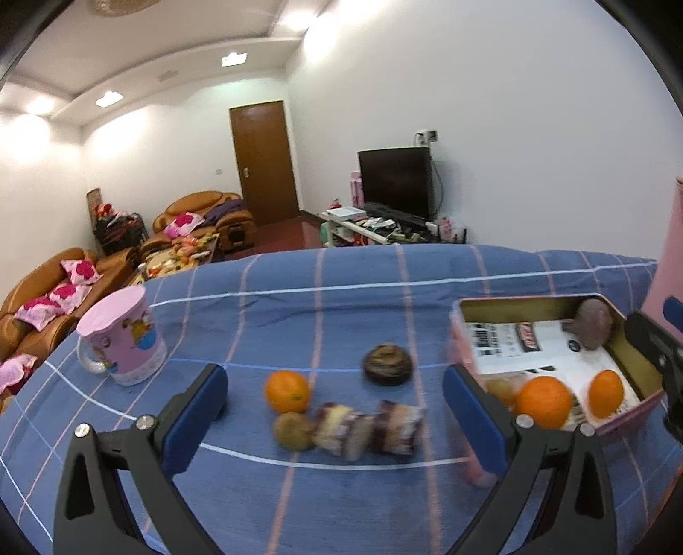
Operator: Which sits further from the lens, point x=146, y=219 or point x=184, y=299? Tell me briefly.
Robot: That would be point x=146, y=219.
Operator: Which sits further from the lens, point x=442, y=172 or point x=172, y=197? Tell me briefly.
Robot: That would be point x=172, y=197.
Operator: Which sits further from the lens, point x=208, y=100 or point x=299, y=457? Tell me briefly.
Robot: That would be point x=208, y=100.
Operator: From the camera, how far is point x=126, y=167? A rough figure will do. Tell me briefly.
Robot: Roughly 2.8 m.
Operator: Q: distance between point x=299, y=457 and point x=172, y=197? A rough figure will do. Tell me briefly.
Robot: They're about 4.4 m apart.
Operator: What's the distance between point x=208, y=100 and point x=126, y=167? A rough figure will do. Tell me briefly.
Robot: The distance is about 1.7 m.
